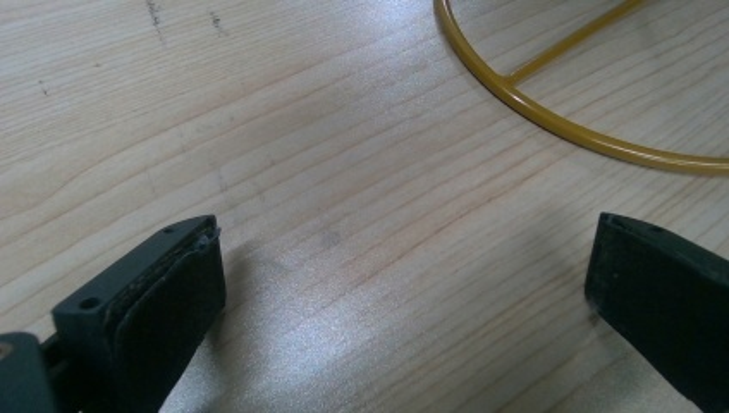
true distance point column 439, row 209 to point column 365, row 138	4 centimeters
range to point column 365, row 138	13 centimeters
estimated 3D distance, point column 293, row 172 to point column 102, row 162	6 centimeters
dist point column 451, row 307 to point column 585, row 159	7 centimeters
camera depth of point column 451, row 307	10 centimeters
